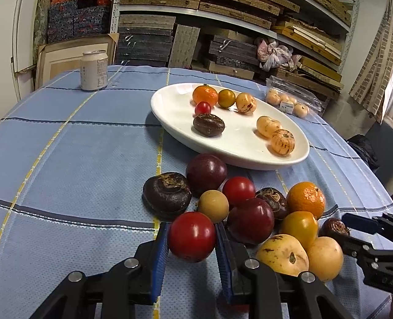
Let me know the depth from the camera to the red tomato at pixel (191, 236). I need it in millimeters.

99

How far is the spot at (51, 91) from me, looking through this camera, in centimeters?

32.7

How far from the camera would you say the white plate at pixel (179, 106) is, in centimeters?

31.8

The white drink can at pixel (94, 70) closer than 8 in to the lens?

no

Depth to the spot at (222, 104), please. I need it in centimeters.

35.5

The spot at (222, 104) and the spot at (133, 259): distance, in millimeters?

328

